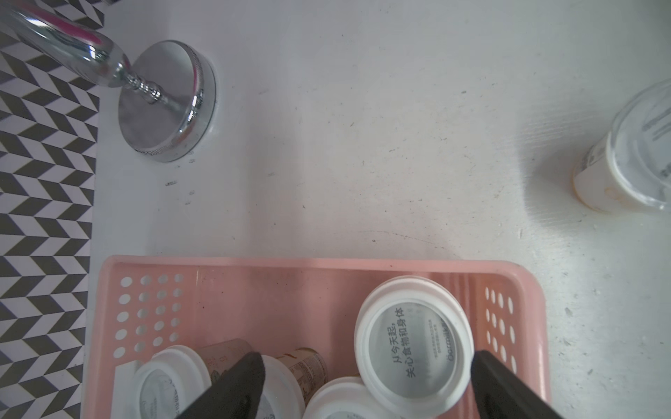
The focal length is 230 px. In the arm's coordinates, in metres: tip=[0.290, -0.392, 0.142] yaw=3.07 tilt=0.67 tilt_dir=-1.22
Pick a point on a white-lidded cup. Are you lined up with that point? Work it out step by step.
White-lidded cup: pixel (413, 336)
Spot straight below the gripper: (380, 324)
Gap right in the picture ~ 0.018 m
Gap up in the picture ~ -0.005 m
Picture right, in the arm's axes = (cos(yaw), sin(yaw)) = (cos(3.07), sin(3.07)) = (-0.997, 0.072)
Picture up, in the arm's axes = (-sin(yaw), cos(yaw)) = (-0.072, -0.997)
Move = gap right * picture right + gap up * picture up = 0.018 * (-0.997, 0.072) + (-0.005) * (-0.072, -0.997) = (-0.018, 0.006) m
Target = tip + move = (0.290, -0.392) + (-0.018, 0.006) = (0.272, -0.386) m
Length of the move = sqrt((-0.018)**2 + 0.006**2) = 0.019 m
Lined up (within 0.02 m)? 0.019 < 0.02, so yes
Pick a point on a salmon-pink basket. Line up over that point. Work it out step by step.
Salmon-pink basket: pixel (287, 304)
Spot straight below the gripper: (380, 324)
Gap right in the picture ~ -0.114 m
Gap up in the picture ~ -0.008 m, after correcting for the viewing angle (in raw pixels, the point is above the landing spot)
Picture right, in the arm's axes = (cos(yaw), sin(yaw)) = (cos(3.07), sin(3.07)) = (-0.997, 0.072)
Picture up, in the arm's axes = (-sin(yaw), cos(yaw)) = (-0.072, -0.997)
Move = gap right * picture right + gap up * picture up = -0.114 * (-0.997, 0.072) + (-0.008) * (-0.072, -0.997) = (0.114, 0.000) m
Target = tip + move = (0.290, -0.392) + (0.114, 0.000) = (0.404, -0.392) m
Length of the move = sqrt(0.114**2 + 0.000**2) = 0.114 m
Lined up before moving (within 0.02 m)? 0.114 >= 0.02, so no
